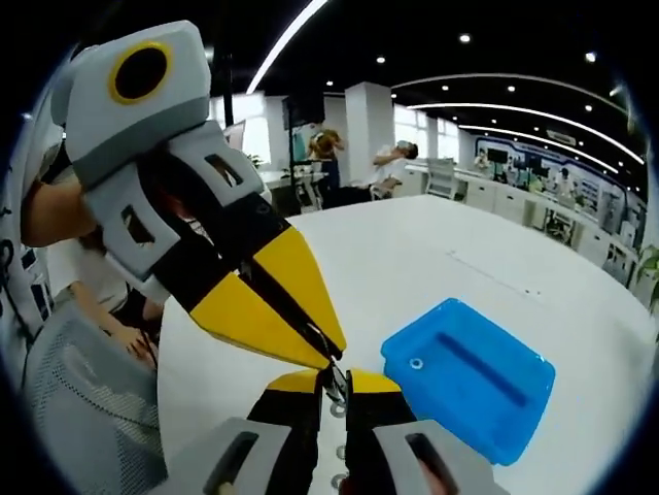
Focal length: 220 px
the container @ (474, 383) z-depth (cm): 18
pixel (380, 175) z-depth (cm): 208
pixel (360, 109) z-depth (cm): 316
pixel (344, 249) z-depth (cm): 49
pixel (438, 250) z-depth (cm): 47
